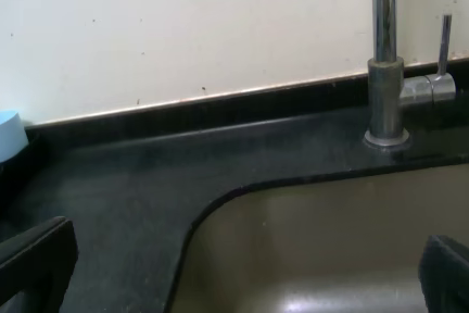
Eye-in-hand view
Operator: Suppose the planner flips the frame vertically. Which side, left or right, holds the thin lever?
Robot: Right
Operator: From the camera's view, is it false that the chrome faucet is to the left of the gripper?
Robot: Yes
